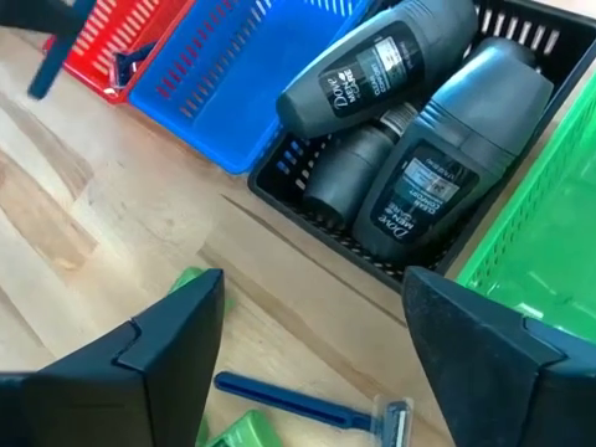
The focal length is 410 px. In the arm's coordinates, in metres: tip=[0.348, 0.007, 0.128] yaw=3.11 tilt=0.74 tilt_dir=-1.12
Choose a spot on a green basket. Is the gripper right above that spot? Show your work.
Green basket: pixel (576, 261)
Going straight down, the gripper lands at: (397, 316)
Offset right in the picture ≈ 0.092 m
Offset up in the picture ≈ 0.026 m
Picture right, in the arm's axes = (cos(yaw), sin(yaw)) = (cos(3.11), sin(3.11)) = (-1.000, 0.032)
Picture up, in the arm's axes = (-sin(yaw), cos(yaw)) = (-0.032, -1.000)
Move = offset right × picture right + offset up × picture up = 0.092 × (-1.000, 0.032) + 0.026 × (-0.032, -1.000) = (-0.093, -0.023) m
Target = tip + move = (0.348, 0.007) + (-0.093, -0.023) = (0.255, -0.016) m
Length of the move = √((-0.093)² + (-0.023)²) = 0.096 m
Lined up (within 0.02 m)? 0.096 ≥ 0.02, so no
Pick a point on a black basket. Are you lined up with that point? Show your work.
Black basket: pixel (565, 36)
Going straight down, the gripper lands at: (397, 316)
Offset right in the picture ≈ 0.095 m
Offset up in the picture ≈ 0.128 m
Picture right, in the arm's axes = (cos(yaw), sin(yaw)) = (cos(3.11), sin(3.11)) = (-1.000, 0.032)
Picture up, in the arm's axes = (-sin(yaw), cos(yaw)) = (-0.032, -1.000)
Move = offset right × picture right + offset up × picture up = 0.095 × (-1.000, 0.032) + 0.128 × (-0.032, -1.000) = (-0.099, -0.125) m
Target = tip + move = (0.348, 0.007) + (-0.099, -0.125) = (0.249, -0.118) m
Length of the move = √((-0.099)² + (-0.125)²) = 0.159 m
Lined up (within 0.02 m)? 0.159 ≥ 0.02, so no
